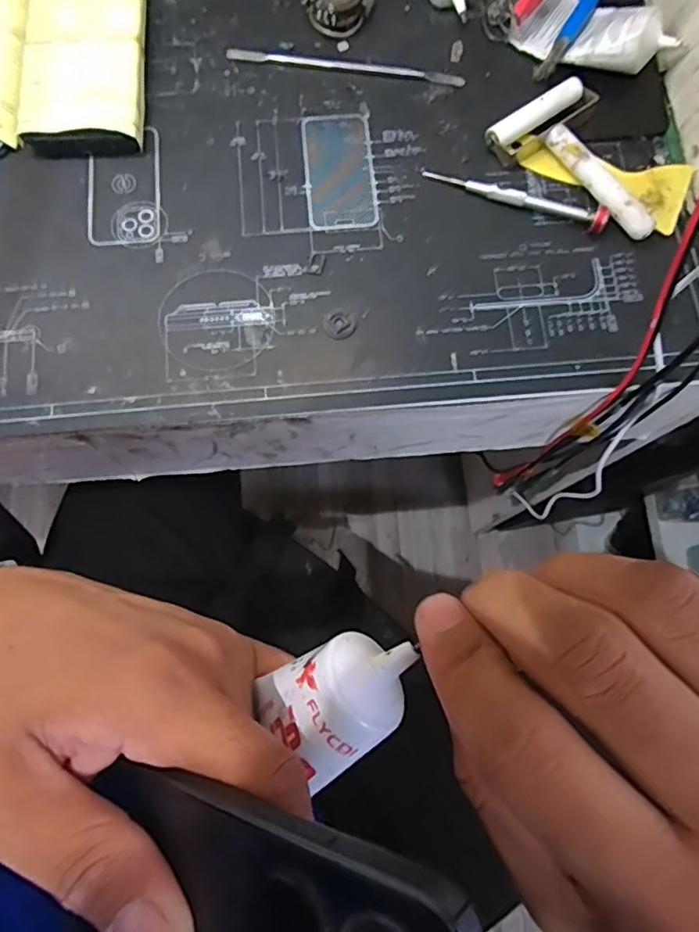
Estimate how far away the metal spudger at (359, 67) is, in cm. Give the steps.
Endpoints: (225, 52), (465, 82)
Physical span: about 17.3 cm
Span in pixels = sqrt((465 - 225)^2 + (82 - 52)^2) = 242 px
Focal length: about 570 px
Distance = focal length * physical span / span in pixels = 570 * 17.3 / 242 = 40.7 cm
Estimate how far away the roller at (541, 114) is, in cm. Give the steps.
Endpoints: (491, 151), (584, 86)
Physical span: about 7.8 cm
Span in pixels = sqrt((584 - 491)^2 + (151 - 86)^2) = 113 px
Distance = focal length * physical span / span in pixels = 570 * 7.8 / 113 = 39.3 cm
